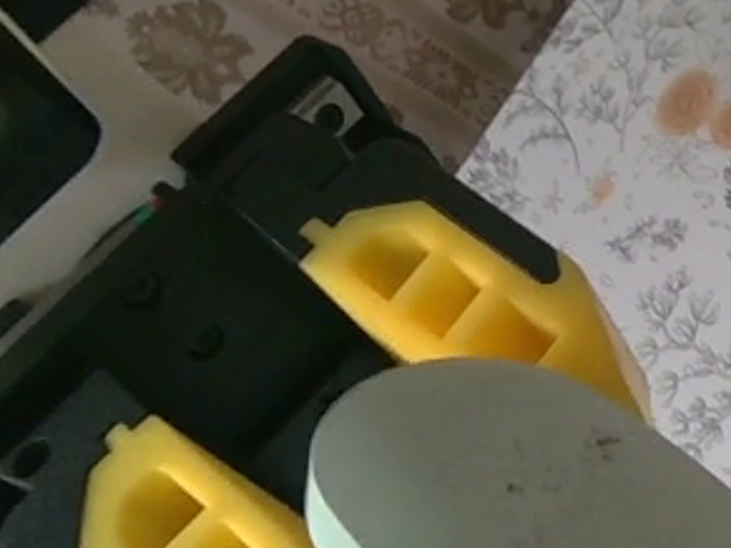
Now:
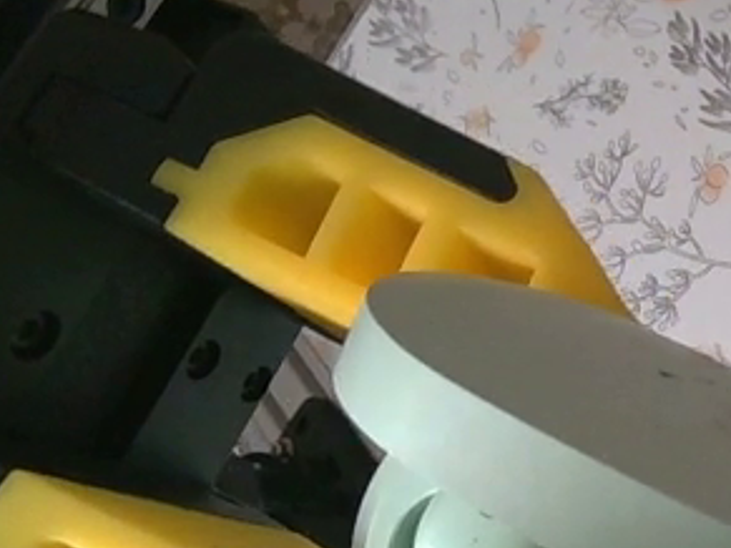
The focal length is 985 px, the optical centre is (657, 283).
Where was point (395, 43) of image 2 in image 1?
[489, 190]
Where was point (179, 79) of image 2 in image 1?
moved
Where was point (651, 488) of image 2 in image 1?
moved
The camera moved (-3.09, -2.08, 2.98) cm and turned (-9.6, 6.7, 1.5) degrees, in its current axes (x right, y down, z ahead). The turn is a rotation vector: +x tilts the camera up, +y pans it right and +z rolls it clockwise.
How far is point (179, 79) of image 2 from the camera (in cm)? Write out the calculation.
Match in image 1: it moved, so can't triangulate
Depth ~ 11.4 cm
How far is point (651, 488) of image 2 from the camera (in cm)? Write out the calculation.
Match in image 1: it moved, so can't triangulate
Depth ~ 7.1 cm
